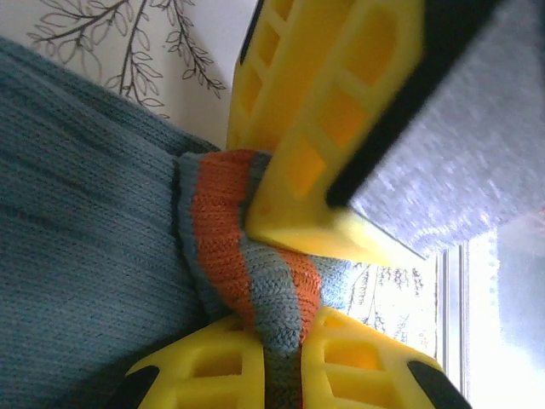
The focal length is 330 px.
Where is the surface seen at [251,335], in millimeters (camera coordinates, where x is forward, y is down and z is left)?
(75, 29, 5)

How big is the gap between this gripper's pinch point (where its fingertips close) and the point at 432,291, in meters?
0.154

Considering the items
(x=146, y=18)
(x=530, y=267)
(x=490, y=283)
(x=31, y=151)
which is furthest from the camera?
(x=530, y=267)

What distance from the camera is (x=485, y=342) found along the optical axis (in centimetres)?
27.4

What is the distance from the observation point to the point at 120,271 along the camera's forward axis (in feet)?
0.253

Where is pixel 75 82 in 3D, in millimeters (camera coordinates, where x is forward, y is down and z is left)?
(77, -29, 47)

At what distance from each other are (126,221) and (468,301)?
264 millimetres

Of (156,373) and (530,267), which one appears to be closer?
(156,373)

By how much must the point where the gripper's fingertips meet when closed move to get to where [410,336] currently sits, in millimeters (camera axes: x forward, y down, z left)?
(94, 40, -75)

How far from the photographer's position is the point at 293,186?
6.3cm

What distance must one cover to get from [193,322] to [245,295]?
0.024m

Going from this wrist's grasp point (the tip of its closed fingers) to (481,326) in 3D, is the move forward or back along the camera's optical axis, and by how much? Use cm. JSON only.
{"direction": "forward", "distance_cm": 17.5}

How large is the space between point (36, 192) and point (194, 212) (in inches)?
1.30

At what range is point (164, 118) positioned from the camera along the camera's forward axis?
97 millimetres

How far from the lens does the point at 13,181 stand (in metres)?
0.067

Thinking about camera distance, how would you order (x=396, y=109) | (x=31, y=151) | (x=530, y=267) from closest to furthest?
(x=396, y=109), (x=31, y=151), (x=530, y=267)

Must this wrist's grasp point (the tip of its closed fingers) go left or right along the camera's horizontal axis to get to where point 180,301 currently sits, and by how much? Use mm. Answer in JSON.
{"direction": "left", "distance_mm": 27}

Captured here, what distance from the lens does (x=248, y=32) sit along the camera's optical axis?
0.088 metres

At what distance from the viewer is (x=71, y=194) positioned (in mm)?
72

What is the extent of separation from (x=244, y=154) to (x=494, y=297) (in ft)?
1.030

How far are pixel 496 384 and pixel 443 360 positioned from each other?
0.119m

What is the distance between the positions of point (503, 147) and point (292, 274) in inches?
1.82

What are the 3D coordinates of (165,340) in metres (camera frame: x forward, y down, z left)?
(0.083, 0.034, 0.028)

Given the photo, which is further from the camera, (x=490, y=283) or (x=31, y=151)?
(x=490, y=283)

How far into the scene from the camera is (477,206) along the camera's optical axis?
0.210 feet

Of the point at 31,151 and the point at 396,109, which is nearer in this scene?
the point at 396,109

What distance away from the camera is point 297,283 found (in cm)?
7.4
